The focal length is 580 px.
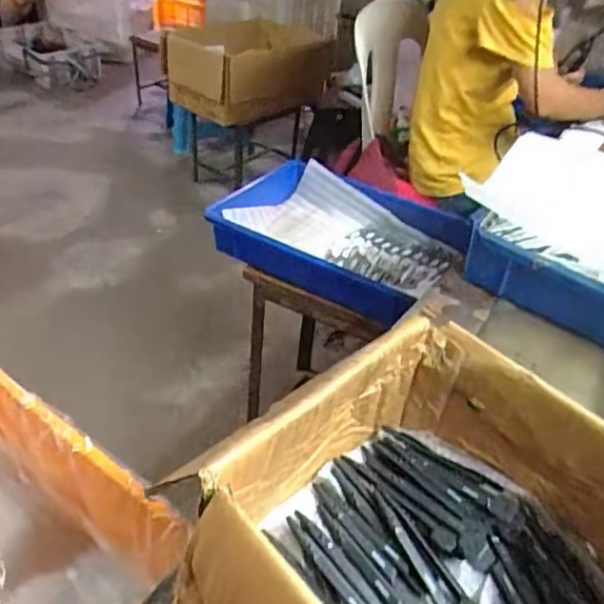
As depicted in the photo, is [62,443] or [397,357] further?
[62,443]

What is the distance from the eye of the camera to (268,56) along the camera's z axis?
1.918 metres

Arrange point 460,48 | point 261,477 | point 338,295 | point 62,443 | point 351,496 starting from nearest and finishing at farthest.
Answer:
point 261,477, point 351,496, point 62,443, point 338,295, point 460,48

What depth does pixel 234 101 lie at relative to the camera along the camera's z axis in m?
1.931

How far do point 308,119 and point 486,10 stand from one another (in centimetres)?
141.4

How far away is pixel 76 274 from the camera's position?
1.730 metres

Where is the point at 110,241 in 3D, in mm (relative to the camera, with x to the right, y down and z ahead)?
(-602, -190, 1825)

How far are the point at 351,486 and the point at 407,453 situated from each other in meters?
0.054

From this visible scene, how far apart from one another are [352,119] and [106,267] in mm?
1287

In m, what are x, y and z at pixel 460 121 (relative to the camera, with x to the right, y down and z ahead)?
(0.349, -0.397, 1.280)

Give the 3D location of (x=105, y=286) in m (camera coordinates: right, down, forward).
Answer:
(-0.595, -0.048, 1.761)

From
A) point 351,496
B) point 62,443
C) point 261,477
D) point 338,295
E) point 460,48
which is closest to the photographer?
point 261,477

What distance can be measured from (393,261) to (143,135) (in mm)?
1939

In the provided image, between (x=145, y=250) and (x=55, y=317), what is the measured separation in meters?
0.336

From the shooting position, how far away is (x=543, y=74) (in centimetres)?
109.8

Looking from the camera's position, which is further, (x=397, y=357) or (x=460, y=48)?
(x=460, y=48)

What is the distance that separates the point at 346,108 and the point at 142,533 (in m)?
2.152

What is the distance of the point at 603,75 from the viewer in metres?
1.271

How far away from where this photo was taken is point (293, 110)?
7.349 feet

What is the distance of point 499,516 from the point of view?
1.346ft

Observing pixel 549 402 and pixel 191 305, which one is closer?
pixel 549 402

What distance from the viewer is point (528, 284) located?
0.669 meters

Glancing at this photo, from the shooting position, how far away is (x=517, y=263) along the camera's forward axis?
2.163 feet
